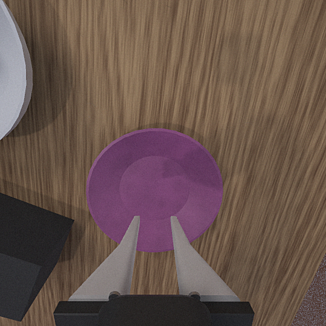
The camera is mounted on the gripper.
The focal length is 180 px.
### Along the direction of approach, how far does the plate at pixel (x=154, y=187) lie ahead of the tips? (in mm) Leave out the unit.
75

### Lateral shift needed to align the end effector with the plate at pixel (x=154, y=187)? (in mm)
left: 2

